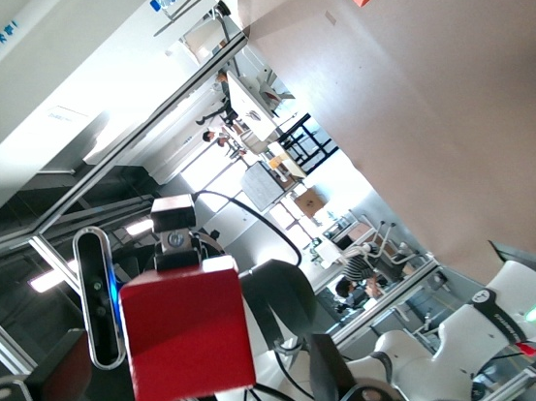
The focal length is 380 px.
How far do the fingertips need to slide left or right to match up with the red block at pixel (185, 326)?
left: 0.008 m
